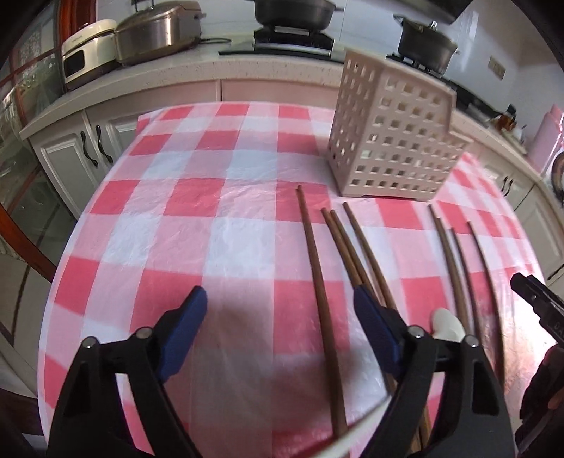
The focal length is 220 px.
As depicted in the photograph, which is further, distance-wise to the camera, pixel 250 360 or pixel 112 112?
pixel 112 112

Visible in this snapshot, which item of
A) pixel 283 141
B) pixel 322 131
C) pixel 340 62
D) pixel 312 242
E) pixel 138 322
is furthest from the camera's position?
pixel 340 62

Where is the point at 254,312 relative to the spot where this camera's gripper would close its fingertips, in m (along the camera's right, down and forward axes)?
(-0.019, 0.024, 0.020)

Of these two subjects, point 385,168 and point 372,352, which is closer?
point 372,352

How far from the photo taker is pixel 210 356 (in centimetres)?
12.7

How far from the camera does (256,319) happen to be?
0.483 feet

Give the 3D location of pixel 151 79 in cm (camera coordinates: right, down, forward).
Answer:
(-25.5, -30.1, 29.2)

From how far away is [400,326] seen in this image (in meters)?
0.076

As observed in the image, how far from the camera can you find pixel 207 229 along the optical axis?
19.0cm

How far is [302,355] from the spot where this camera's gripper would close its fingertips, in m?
0.054

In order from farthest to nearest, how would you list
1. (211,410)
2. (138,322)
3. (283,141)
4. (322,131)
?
(322,131) > (283,141) > (138,322) > (211,410)

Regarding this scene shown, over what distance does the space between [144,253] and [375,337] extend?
0.188 meters

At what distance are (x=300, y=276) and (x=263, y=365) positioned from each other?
7.5 cm

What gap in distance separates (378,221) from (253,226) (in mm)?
129

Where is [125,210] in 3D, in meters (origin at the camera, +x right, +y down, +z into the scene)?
(-0.172, -0.023, 0.195)

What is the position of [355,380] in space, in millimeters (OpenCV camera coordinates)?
(53, 107, 123)

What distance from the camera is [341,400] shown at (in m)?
0.113

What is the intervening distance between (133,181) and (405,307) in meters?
0.326

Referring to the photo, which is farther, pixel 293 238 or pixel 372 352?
pixel 293 238

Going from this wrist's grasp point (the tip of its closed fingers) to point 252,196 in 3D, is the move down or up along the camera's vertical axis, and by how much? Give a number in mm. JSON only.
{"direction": "up", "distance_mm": 70}

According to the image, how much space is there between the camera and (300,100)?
377mm

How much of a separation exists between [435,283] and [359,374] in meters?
0.122

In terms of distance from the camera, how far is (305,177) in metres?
0.243

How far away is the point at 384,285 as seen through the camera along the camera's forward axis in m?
0.166

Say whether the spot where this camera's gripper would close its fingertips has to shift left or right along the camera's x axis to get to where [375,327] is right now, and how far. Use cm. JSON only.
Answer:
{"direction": "right", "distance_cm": 4.4}

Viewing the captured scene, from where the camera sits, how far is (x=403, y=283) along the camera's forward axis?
17.2cm

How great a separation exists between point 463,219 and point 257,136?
13.01 inches
